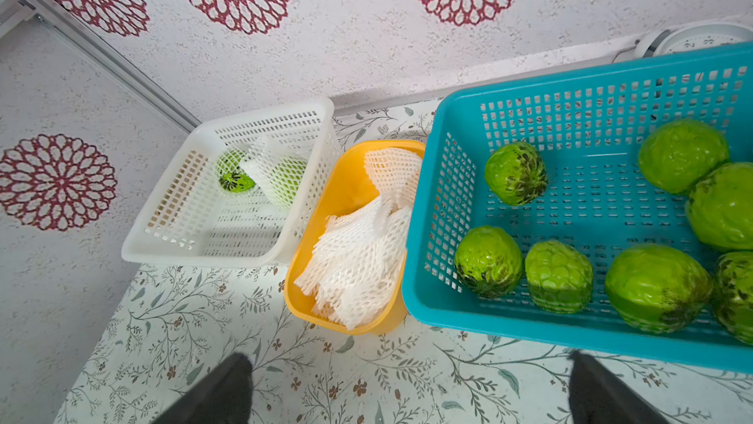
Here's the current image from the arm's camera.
Euclidean distance to the teal basket at column 607, row 347 from fingertips: 6.2 inches.
Euclidean distance to the yellow tub at column 346, row 184 from fingertips: 16.9 inches.
